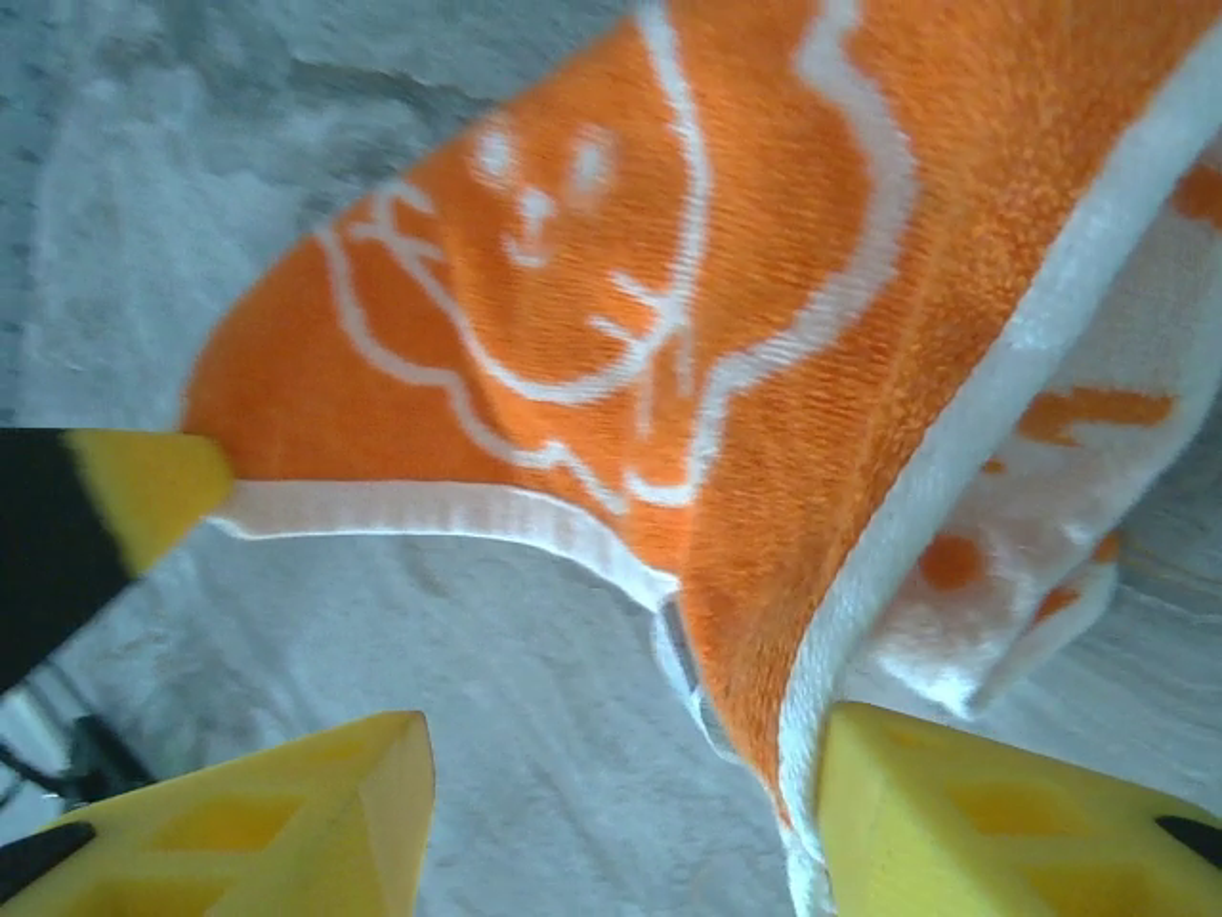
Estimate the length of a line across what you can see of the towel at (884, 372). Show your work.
Real span ≈ 14.8 cm
Endpoints: (493, 111), (1115, 527)
Span in the image = sqrt((1115 - 493)^2 + (527 - 111)^2) = 748 px
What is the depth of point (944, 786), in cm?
7.0
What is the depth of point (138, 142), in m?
0.376
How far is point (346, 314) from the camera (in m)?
0.199
